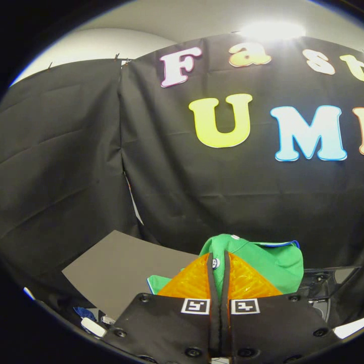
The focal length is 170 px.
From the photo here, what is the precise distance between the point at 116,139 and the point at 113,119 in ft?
0.514

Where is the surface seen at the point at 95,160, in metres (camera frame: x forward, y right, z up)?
(0.888, -0.527, 0.147)

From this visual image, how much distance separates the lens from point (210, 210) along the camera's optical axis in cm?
91.8

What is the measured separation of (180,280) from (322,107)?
2.893ft

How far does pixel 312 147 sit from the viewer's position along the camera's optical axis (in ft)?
1.866

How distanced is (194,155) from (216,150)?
123 mm

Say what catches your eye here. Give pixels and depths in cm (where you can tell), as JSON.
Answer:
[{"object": "green garment", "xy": [271, 260]}, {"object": "grey board", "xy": [124, 270], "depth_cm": 36.6}]

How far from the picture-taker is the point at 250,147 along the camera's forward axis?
73.1 cm

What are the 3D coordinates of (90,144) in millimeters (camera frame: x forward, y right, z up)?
(854, -561, 253)

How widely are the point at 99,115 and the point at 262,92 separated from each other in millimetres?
922

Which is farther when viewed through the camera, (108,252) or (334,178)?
(334,178)

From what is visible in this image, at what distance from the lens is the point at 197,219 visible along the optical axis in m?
0.975

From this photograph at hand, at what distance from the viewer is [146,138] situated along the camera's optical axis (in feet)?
3.090

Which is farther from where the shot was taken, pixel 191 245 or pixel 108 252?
pixel 191 245

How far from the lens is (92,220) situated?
87.8 cm

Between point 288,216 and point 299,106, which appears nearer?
point 299,106

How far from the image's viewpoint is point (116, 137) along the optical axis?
3.155ft

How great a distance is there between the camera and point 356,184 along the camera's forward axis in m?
0.480
